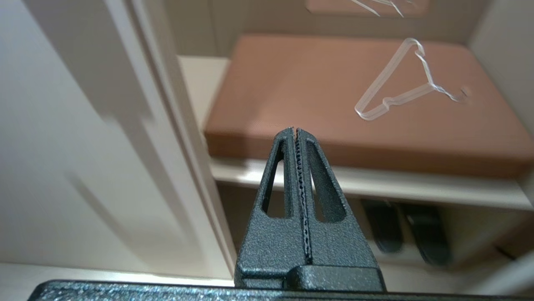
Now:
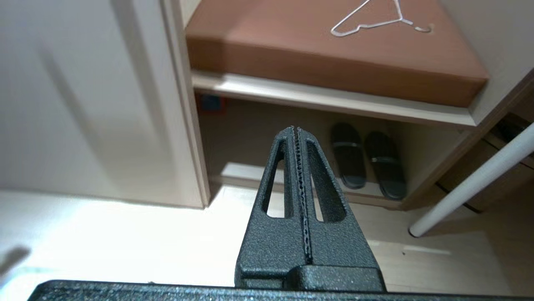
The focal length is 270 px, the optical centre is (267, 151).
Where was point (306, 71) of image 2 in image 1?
[332, 157]
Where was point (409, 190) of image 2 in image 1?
[453, 255]
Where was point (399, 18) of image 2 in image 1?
[429, 83]
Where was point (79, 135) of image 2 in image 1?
[108, 230]
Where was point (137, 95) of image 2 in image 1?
[161, 205]
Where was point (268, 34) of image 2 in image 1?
[290, 123]
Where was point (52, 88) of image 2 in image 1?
[81, 200]
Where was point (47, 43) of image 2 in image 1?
[75, 172]
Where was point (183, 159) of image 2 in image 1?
[210, 248]
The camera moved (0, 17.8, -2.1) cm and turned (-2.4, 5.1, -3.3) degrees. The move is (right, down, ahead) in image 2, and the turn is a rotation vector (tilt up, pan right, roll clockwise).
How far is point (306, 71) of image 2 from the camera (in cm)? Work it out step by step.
Match in image 1: (332, 157)
Lens distortion: small
With the camera's turn undone = (332, 157) rotated by (2.4, -5.1, 3.3) degrees = (307, 149)
Disparity in y = 149 - 71 = 78 px
Pixels from centre = 149 - 151 = -2 px
Depth = (focal length * move down - pixels from centre * move ahead) / disparity = (270 * 17.8 - (-2) * (-2.1)) / 78 = (4806 - 4.2) / 78 = 4801.8 / 78 = 61.6 cm
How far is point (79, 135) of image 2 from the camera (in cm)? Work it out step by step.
Match in image 1: (108, 230)
Lens distortion: small
With the camera's turn undone = (108, 230) rotated by (2.4, -5.1, 3.3) degrees = (71, 212)
Disparity in y = 212 - 135 = 77 px
Pixels from centre = 212 - 151 = 61 px
Depth = (focal length * move down - pixels from centre * move ahead) / disparity = (270 * 17.8 - 61 * (-2.1)) / 77 = (4806 - (-128.1)) / 77 = 4934.1 / 77 = 64.1 cm
